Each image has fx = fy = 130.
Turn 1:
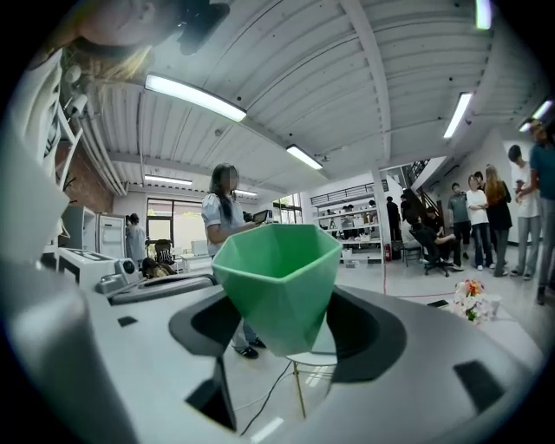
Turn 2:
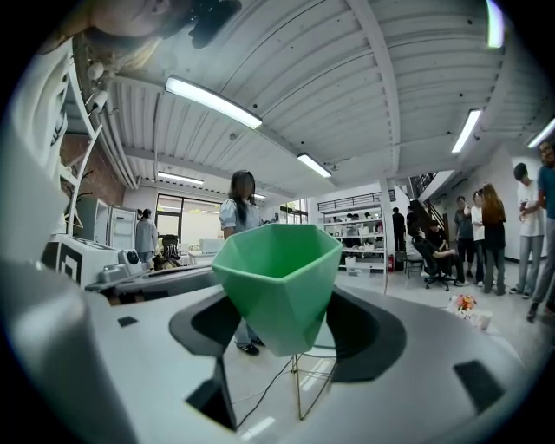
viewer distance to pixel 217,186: 4.8 meters.
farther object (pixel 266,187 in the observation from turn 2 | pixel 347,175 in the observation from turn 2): Pixel 266,187 in the observation from turn 2.
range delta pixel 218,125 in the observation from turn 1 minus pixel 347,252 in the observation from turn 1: -1.7 meters.
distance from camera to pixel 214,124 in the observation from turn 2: 1.9 meters.
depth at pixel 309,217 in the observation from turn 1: 5.8 meters.
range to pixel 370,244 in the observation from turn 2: 3.2 meters.
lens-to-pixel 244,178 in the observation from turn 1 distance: 4.3 meters.
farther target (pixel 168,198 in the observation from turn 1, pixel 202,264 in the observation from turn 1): Pixel 168,198 in the observation from turn 1.
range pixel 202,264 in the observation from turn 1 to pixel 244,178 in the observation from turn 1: 3.1 meters.
